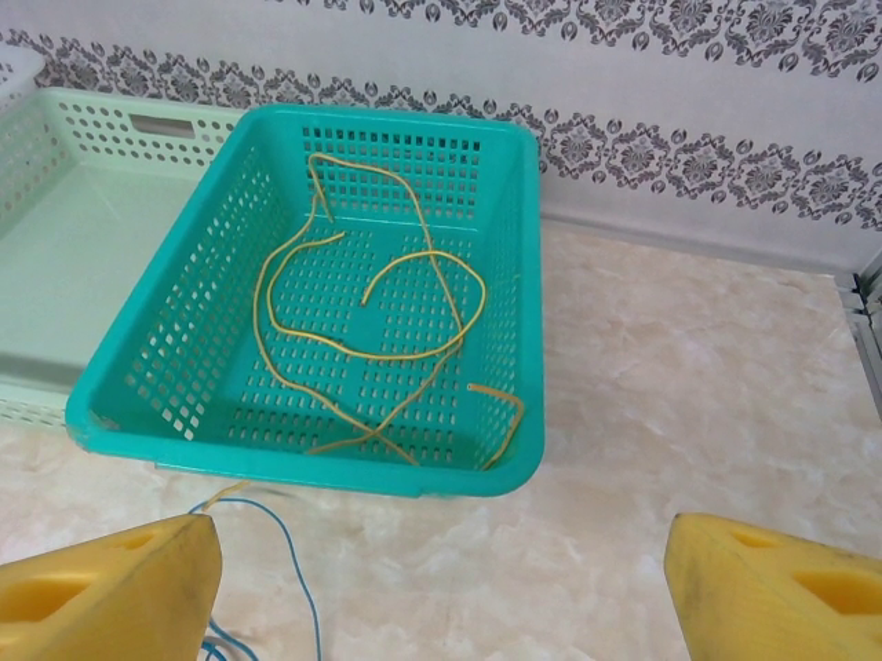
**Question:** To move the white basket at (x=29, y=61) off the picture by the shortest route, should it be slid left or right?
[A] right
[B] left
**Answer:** [B]

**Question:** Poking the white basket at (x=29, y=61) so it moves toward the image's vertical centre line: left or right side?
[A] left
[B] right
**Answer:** [A]

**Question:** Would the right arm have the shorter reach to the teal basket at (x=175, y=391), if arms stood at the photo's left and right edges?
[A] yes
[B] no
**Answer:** [B]

